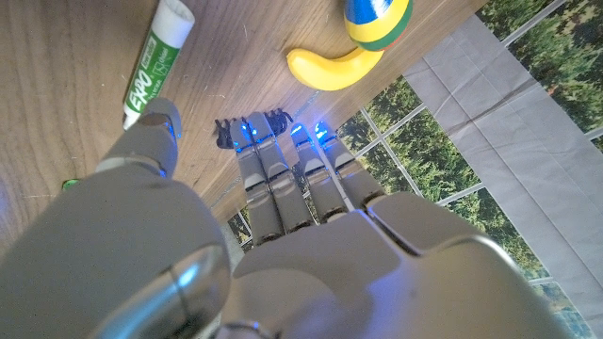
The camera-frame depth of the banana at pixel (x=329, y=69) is 24.7 cm.
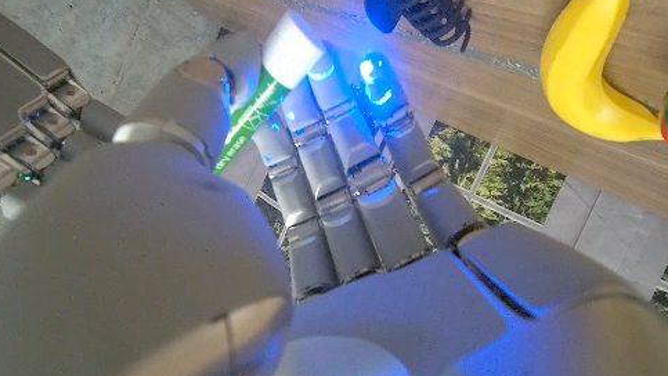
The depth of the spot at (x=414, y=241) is 10.5 cm.
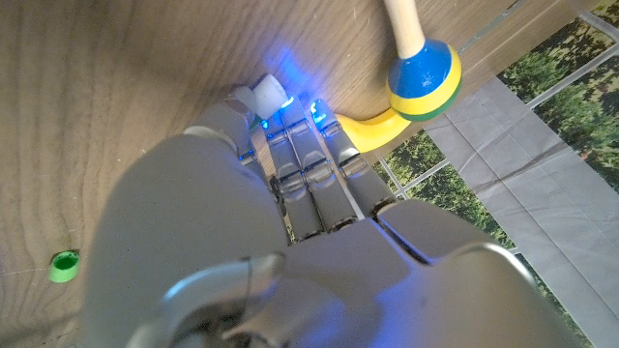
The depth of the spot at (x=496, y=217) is 44.2 cm.
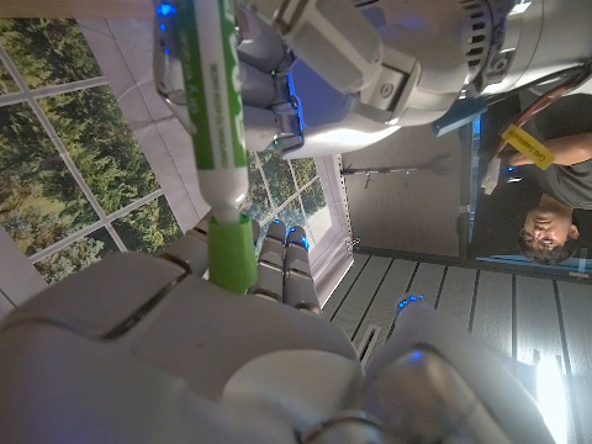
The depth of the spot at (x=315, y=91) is 15.4 cm.
